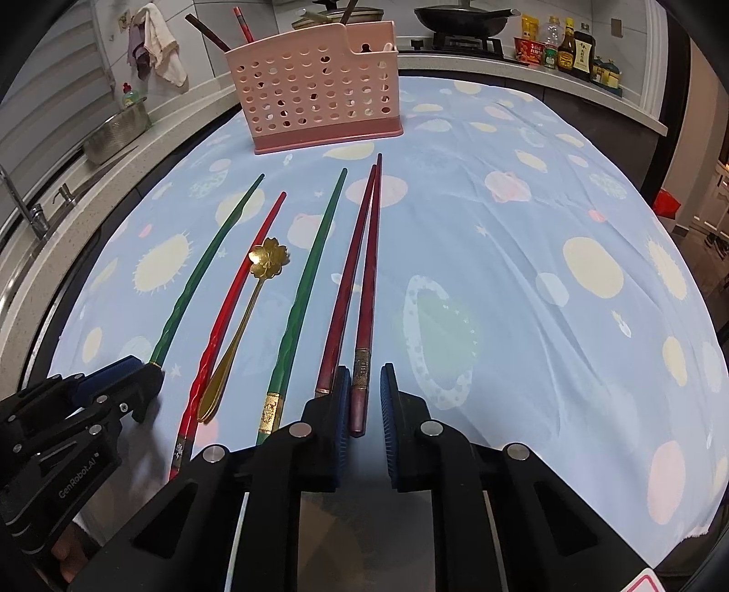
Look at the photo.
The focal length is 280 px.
### Say which is more distant from the camera: the spot at x=469, y=521 or the perforated pink caddy.
perforated pink caddy

### Now find how far the dark red chopstick at x=367, y=296 is from the spot at x=477, y=271. Give it in centimeters.
6.5

### Compute the depth of the spot at x=481, y=364 in camera coordinates. Give it in centimeters.
12.2

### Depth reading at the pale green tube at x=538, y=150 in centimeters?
not in frame

### From this vantage point, how far off is the spot at x=144, y=307 in centimeters?
16.9

